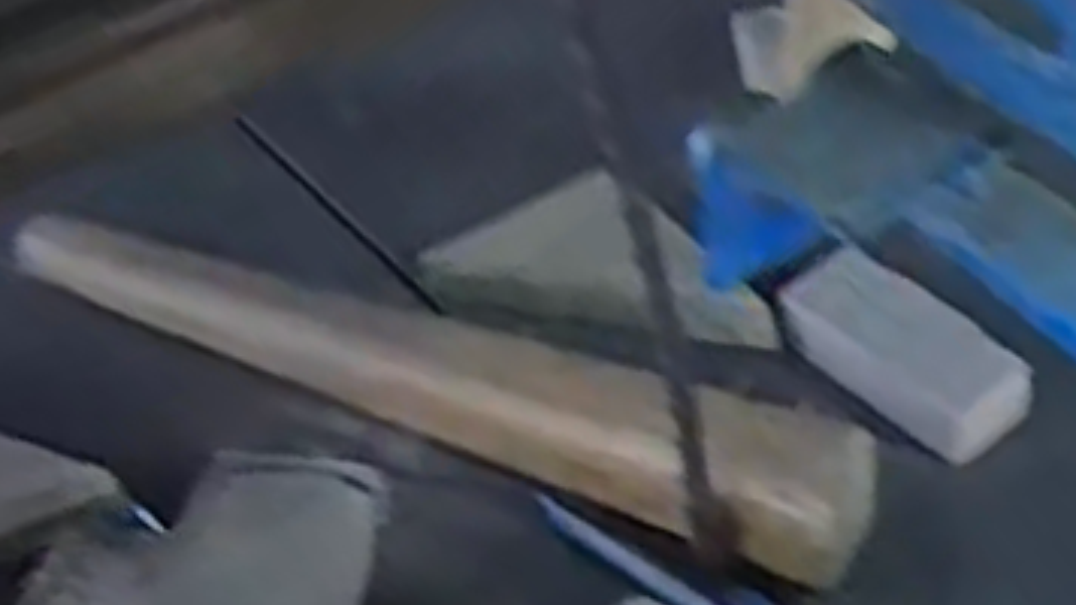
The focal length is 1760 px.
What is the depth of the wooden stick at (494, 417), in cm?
68.2
